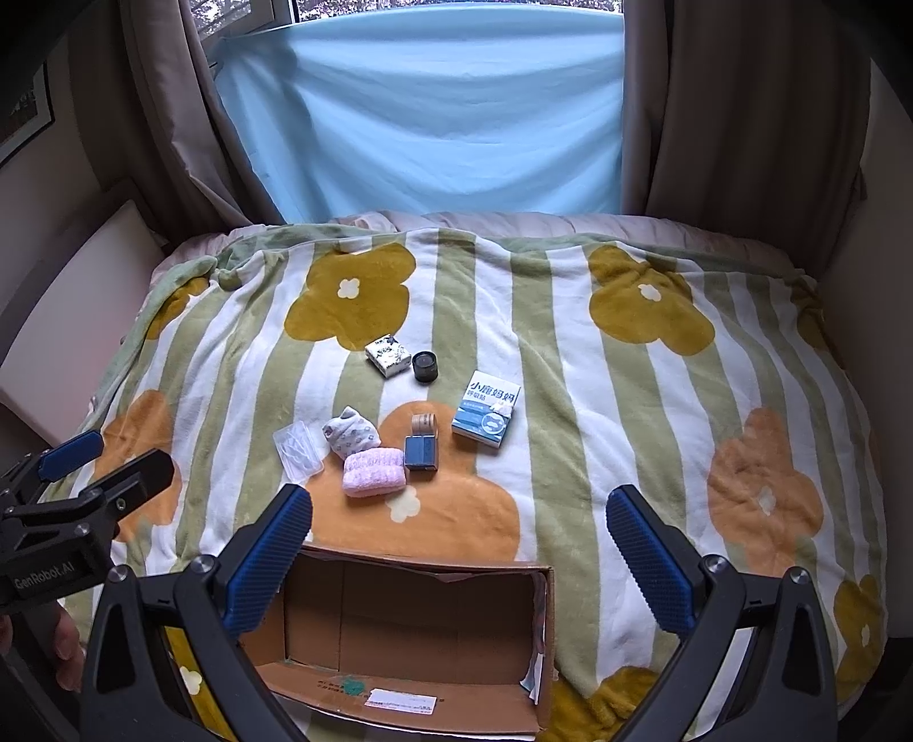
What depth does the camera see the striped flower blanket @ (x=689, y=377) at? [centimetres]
45.7 cm
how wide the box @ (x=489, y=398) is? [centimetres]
6.6 cm
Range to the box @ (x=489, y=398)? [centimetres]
45.6 cm
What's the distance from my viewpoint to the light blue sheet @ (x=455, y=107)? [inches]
26.8 in
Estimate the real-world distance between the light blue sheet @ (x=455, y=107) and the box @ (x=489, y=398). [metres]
0.774 m
